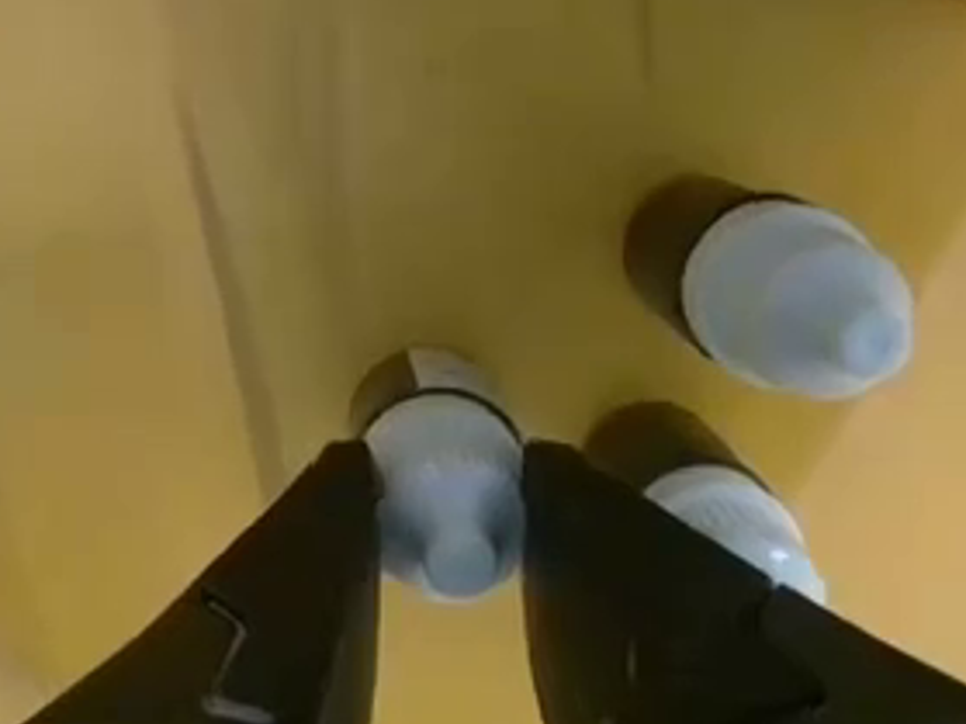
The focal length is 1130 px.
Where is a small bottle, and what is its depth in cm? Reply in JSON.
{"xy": [649, 445], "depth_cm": 13.0}
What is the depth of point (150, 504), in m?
0.145
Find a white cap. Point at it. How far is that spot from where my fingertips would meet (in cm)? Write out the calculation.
Where the fingertips would meet: at (468, 504), depth: about 10.9 cm
White cap: at (794, 296), depth: about 9.6 cm
Forward = object depth - fingertip depth = 9.6 - 10.9 = -1.3 cm
Right of the fingertips: about 2.7 cm
Down from the fingertips: about -2.0 cm
Distance = sqrt(forward^2 + right^2 + down^2) = sqrt((-1.3)^2 + 2.7^2 + (-2.0)^2) = 3.6 cm
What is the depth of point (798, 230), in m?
0.101
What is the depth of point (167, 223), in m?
0.138
